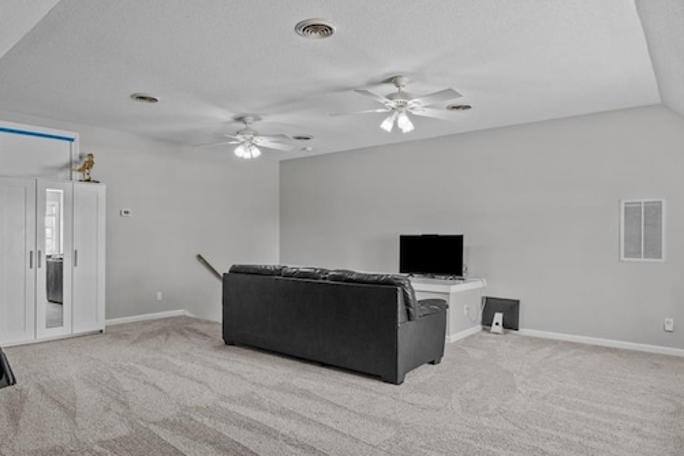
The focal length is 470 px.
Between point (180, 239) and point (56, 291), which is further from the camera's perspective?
point (180, 239)

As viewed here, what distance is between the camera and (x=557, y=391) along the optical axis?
377 cm

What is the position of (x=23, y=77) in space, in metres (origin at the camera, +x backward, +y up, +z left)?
(-4.08, 1.34, 2.83)

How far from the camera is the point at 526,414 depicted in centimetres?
325

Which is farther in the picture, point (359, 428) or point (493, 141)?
point (493, 141)

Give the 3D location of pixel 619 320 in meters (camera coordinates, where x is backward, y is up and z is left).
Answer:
(-5.38, -1.02, -3.03)

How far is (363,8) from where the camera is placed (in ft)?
9.69

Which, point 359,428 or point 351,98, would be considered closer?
point 359,428

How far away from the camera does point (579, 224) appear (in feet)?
18.5

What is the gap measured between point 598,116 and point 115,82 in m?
5.11

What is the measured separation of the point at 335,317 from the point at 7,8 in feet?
10.1

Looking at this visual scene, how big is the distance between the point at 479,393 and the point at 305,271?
183 centimetres

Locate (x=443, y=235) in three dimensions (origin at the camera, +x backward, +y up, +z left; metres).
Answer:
(-6.48, -0.10, -1.35)

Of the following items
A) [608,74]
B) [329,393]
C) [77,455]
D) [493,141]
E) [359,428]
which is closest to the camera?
[77,455]

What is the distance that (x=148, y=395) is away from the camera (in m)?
3.40

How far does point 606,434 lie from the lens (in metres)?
2.95

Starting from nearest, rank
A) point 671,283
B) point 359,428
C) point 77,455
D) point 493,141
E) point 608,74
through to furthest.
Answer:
1. point 77,455
2. point 359,428
3. point 608,74
4. point 671,283
5. point 493,141

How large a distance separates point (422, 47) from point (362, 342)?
2360 millimetres

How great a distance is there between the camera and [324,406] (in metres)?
3.27

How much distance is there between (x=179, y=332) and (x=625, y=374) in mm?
4670

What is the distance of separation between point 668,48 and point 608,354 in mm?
3044

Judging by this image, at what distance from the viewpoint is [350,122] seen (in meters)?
5.99

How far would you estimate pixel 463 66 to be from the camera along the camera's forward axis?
402 cm
